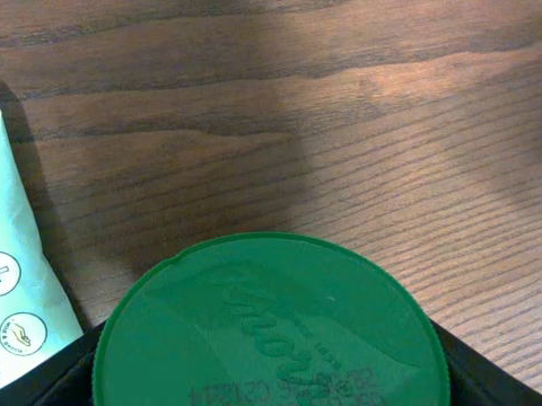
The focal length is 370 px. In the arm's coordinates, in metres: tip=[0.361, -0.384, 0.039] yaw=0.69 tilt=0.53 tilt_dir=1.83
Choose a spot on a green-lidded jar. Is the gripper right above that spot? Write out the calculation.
Green-lidded jar: pixel (270, 321)
Spot straight below the gripper: (257, 333)
Error right in the image ≈ -0.004 m
Error up in the image ≈ 0.011 m
Image right, in the arm's axes = (cos(yaw), sin(yaw)) = (cos(0.69), sin(0.69)) = (0.771, 0.637)
Image up, in the arm's axes = (-sin(yaw), cos(yaw)) = (-0.637, 0.771)
Move = error right · image right + error up · image up = -0.004 · (0.771, 0.637) + 0.011 · (-0.637, 0.771) = (-0.010, 0.006) m
Goal = tip + move = (0.361, -0.384) + (-0.010, 0.006) = (0.351, -0.378) m
Length of the move = √((-0.010)² + 0.006²) = 0.012 m
Lined up (within 0.02 m)? 0.012 < 0.02, so yes
